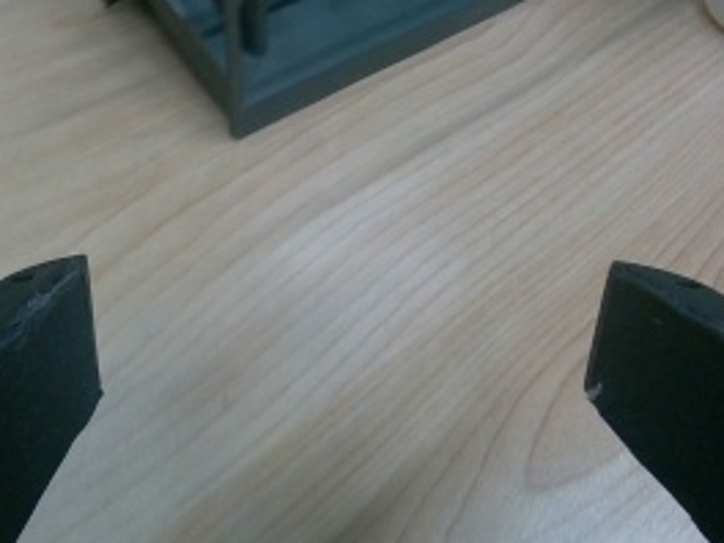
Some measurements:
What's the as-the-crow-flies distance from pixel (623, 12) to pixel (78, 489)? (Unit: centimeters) Estimated: 28.3 centimeters.
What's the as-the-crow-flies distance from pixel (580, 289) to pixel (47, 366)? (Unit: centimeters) Estimated: 15.2 centimeters.
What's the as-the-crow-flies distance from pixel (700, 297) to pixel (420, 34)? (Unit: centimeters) Estimated: 17.2 centimeters.
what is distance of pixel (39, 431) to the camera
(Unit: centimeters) Depth: 7.4 centimeters.
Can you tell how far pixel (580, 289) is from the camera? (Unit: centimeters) It's about 18.5 centimeters away.
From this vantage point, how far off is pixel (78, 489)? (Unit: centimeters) The depth is 13.0 centimeters.
